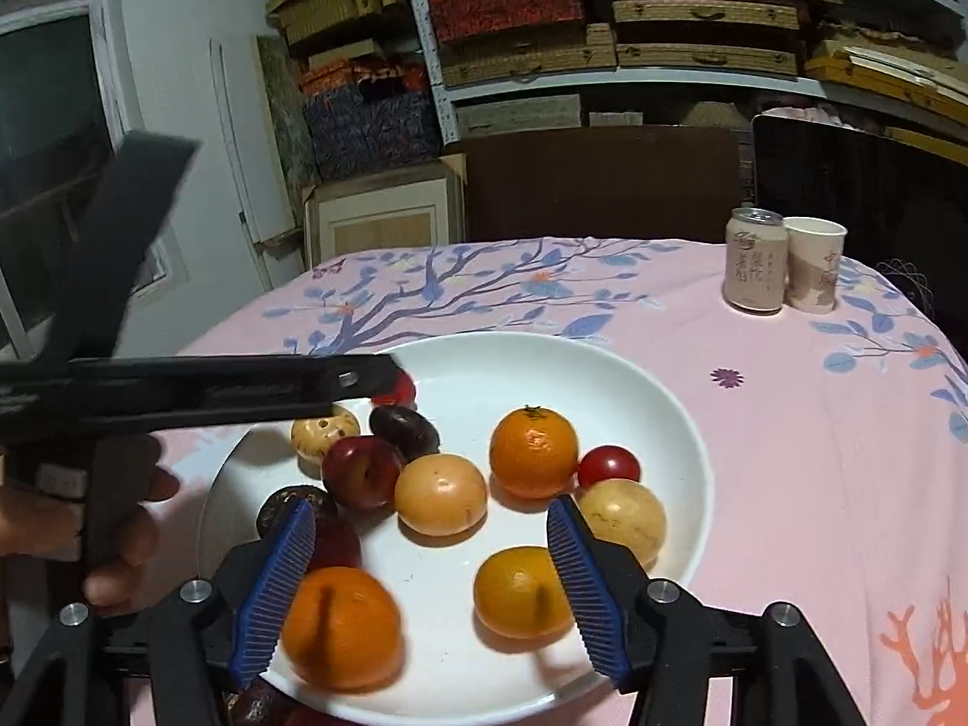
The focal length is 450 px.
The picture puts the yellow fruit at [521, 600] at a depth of 6 in.
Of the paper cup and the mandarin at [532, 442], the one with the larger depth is the paper cup.
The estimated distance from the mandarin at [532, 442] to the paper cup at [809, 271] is 14 in.
